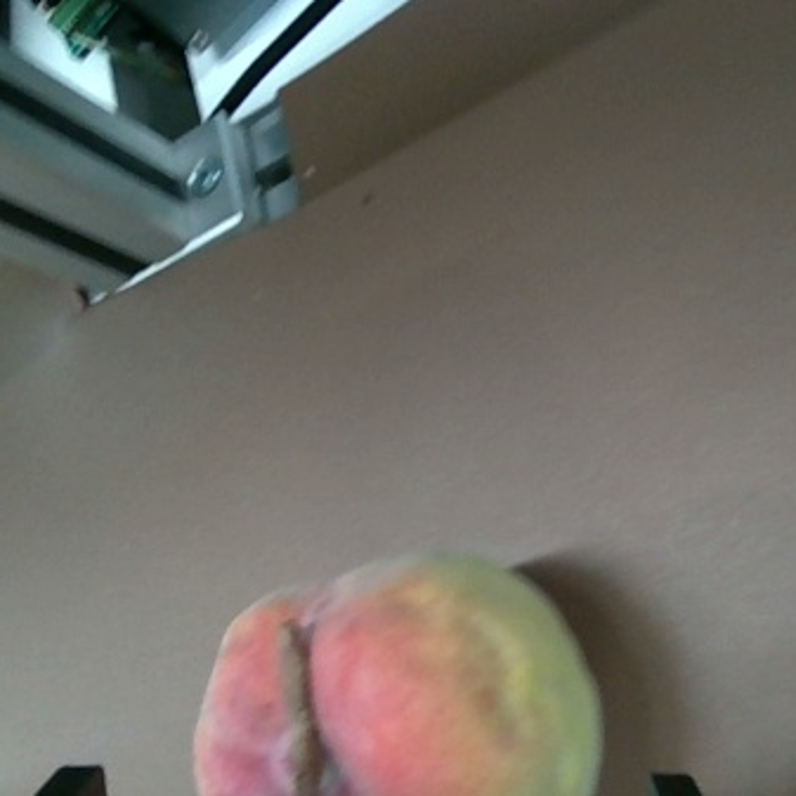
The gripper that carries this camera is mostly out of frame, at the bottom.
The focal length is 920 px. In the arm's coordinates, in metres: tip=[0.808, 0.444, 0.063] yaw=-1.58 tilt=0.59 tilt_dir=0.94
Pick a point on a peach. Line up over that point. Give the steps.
Peach: at (400, 738)
Where the gripper would land: (385, 792)
Error right in the picture ~ 0.004 m
Error up in the picture ~ 0.009 m
Picture right, in the arm's axes = (cos(yaw), sin(yaw)) = (cos(-1.58), sin(-1.58)) = (-0.009, -1.000)
Picture up, in the arm's axes = (-sin(yaw), cos(yaw)) = (1.000, -0.009)
Move = error right * picture right + error up * picture up = 0.004 * (-0.009, -1.000) + 0.009 * (1.000, -0.009) = (0.009, -0.004) m
Goal = tip + move = (0.808, 0.444) + (0.009, -0.004) = (0.817, 0.440) m
Distance to move = sqrt(0.009**2 + (-0.004)**2) = 0.010 m
Already lined up (within 0.02 m)? 0.010 < 0.02, so yes
